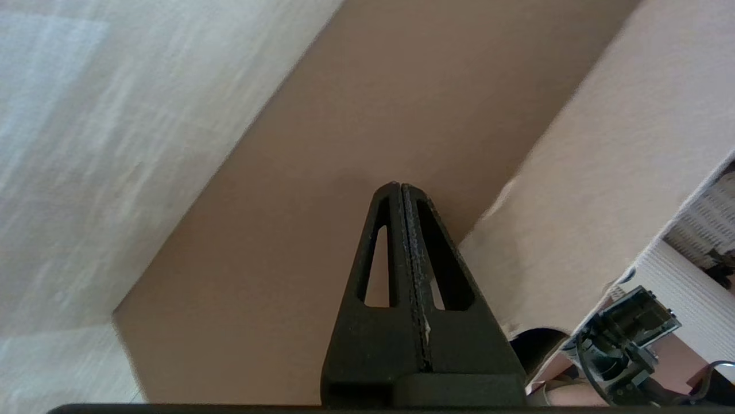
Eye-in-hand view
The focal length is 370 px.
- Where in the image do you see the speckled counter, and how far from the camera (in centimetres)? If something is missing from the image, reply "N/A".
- N/A
